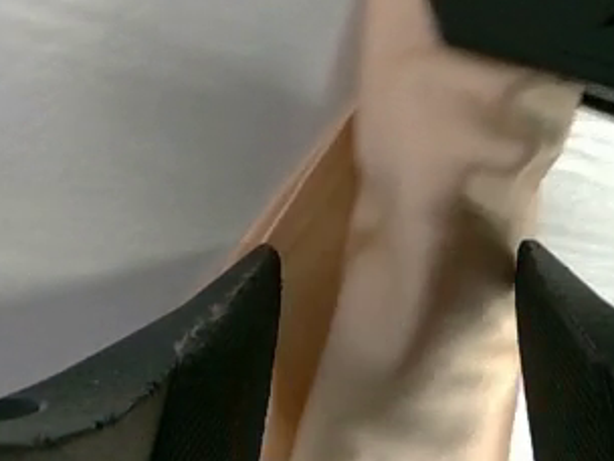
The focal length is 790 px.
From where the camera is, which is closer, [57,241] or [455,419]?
[57,241]

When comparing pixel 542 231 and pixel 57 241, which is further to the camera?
pixel 542 231

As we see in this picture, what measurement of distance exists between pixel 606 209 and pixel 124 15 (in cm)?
14.0

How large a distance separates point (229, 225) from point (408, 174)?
0.117 ft

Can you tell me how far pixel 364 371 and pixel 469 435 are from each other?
0.089 feet

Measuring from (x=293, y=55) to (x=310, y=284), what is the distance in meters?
0.045

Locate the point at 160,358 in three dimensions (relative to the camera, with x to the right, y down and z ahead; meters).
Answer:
(-0.017, 0.015, 0.096)

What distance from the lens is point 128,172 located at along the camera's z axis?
138 millimetres

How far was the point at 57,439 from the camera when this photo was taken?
65 millimetres

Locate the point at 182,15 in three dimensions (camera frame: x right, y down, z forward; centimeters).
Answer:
(-2.2, -3.8, 13.8)

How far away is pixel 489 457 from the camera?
0.168m

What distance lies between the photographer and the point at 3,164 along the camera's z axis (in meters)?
0.128

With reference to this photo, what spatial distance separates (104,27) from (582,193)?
0.429 ft

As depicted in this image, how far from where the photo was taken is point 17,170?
0.423ft

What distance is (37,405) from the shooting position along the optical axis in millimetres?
82

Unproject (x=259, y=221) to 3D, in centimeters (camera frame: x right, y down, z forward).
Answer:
(-0.9, -0.2, 15.3)

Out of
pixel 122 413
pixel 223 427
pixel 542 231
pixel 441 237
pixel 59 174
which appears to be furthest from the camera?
pixel 542 231

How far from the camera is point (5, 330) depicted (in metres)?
0.133

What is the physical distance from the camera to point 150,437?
0.257 ft

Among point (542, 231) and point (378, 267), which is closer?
point (378, 267)

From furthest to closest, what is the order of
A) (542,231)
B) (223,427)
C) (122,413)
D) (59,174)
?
(542,231)
(59,174)
(223,427)
(122,413)

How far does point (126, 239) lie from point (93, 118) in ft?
0.070

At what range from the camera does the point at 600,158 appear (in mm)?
206
